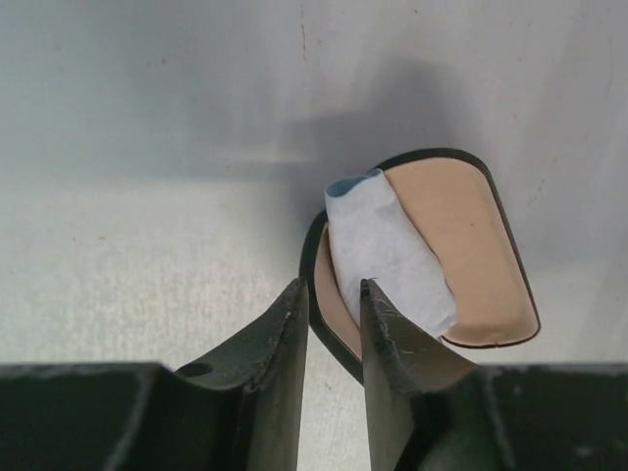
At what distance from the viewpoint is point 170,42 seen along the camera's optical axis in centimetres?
14.2

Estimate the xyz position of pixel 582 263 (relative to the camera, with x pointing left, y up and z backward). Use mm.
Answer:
(-220, -23, -332)

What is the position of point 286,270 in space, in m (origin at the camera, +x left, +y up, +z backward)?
(0.013, -0.016, -0.201)

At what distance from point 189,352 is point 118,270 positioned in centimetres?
5.4

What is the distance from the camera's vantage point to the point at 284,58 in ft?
0.525

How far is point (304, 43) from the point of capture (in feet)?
0.528

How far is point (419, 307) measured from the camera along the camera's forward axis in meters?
0.223

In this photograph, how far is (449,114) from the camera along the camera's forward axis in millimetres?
207

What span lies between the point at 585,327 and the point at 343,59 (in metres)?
0.365

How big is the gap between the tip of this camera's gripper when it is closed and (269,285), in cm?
5.8

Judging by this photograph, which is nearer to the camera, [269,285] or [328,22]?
[328,22]

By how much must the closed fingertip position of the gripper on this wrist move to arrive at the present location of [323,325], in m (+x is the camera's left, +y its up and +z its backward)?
(0.003, -0.019, -0.025)

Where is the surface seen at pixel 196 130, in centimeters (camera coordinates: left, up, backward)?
(4.3, 3.9, -15.7)

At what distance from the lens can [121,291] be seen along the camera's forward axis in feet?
0.555

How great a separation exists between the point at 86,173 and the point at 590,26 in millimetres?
263

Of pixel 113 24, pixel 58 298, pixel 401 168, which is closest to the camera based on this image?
pixel 113 24

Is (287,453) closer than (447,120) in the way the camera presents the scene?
Yes

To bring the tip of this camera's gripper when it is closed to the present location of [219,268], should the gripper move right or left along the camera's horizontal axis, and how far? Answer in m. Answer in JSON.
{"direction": "left", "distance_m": 0.048}

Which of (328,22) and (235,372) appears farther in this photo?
(328,22)

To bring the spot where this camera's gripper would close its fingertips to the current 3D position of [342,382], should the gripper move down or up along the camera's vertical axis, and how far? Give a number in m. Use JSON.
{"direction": "down", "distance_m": 0.070}

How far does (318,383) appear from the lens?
0.802 ft

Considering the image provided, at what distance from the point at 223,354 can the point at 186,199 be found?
9.6 cm

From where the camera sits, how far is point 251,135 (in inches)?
6.56

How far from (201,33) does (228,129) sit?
0.109 ft

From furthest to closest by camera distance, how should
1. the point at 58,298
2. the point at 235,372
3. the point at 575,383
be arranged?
the point at 58,298, the point at 235,372, the point at 575,383

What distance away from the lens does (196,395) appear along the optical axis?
0.041 metres

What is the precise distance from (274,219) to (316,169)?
0.094 ft
